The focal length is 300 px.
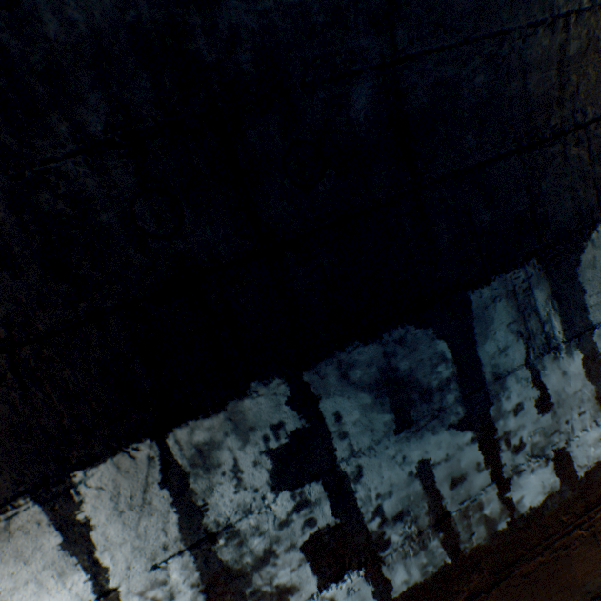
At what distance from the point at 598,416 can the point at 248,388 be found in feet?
4.18

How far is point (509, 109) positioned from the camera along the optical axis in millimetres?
931

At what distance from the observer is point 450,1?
30.4 inches

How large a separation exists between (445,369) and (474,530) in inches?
22.3

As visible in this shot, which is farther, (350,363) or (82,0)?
(350,363)

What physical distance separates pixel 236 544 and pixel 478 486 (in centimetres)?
79

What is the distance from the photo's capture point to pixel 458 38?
0.81 m

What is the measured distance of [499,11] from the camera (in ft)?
2.70

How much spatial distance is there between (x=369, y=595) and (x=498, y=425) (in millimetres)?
674

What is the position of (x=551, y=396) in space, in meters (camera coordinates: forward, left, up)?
(1.06, -0.88, -0.33)

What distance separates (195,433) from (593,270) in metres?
1.42

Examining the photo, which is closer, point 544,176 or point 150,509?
point 150,509

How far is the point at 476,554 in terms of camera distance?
1022mm

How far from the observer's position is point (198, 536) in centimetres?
82

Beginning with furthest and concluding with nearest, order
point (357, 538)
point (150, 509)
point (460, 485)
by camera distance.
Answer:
point (460, 485) → point (357, 538) → point (150, 509)

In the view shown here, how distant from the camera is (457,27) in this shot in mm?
801

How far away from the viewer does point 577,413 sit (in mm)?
1092

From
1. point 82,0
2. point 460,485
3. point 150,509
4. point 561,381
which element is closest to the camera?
point 82,0

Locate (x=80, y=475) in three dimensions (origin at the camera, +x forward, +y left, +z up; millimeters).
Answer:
(756, 547, -435)

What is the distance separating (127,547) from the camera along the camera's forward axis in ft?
2.58

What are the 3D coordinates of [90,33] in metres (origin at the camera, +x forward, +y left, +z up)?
(0.56, 0.39, 0.49)

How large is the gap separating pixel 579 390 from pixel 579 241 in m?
0.53

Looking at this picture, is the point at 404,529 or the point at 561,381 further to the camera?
the point at 561,381
